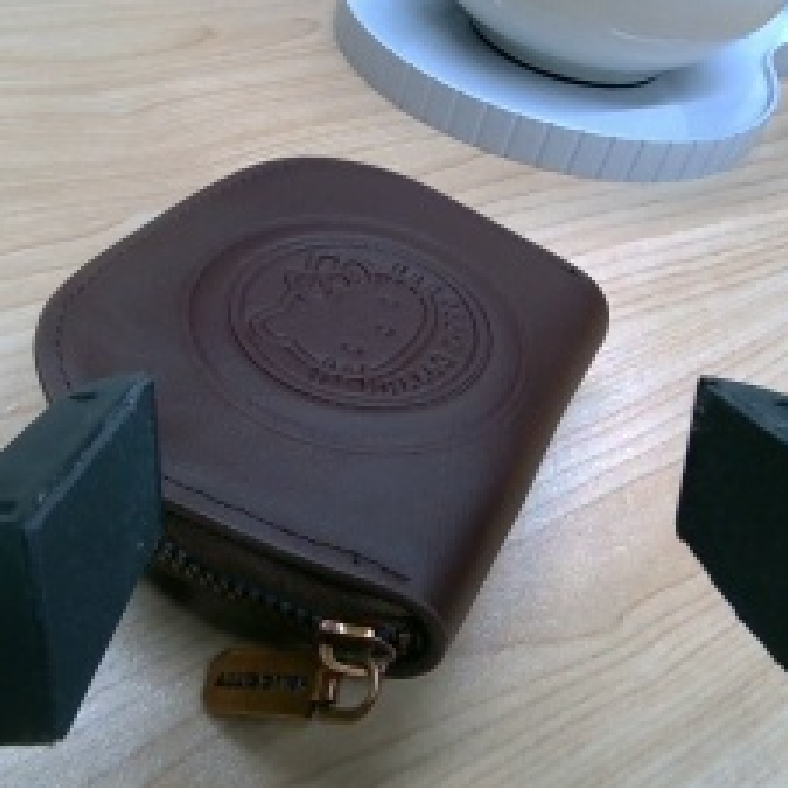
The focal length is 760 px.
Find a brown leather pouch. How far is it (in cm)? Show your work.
Location: (358, 334)
Opposite edges: (80, 270), (519, 503)
Span in the image = √((519 − 80)² + (503 − 270)²) = 497 px
Physical span ≈ 8.7 cm
Distance from the camera = focal length × physical span ÷ span in the image = 760 × 8.7 ÷ 497 = 13.3 cm
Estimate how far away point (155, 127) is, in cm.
22.4
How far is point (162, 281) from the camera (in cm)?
13.8
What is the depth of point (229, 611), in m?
0.13
